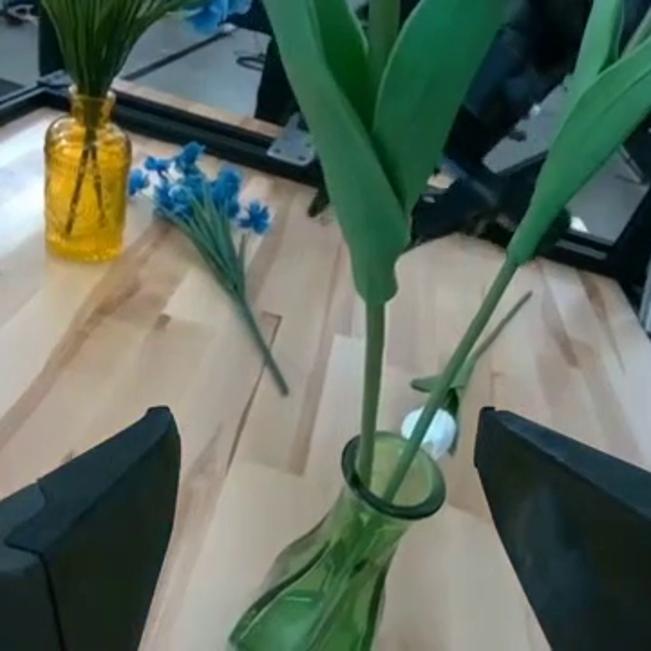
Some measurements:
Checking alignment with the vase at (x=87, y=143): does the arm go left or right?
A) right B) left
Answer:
B
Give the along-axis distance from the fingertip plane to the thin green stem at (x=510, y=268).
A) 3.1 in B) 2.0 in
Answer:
A
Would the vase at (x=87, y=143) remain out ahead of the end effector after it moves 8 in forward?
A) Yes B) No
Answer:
A
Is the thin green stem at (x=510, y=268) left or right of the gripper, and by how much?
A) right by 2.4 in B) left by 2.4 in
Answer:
A
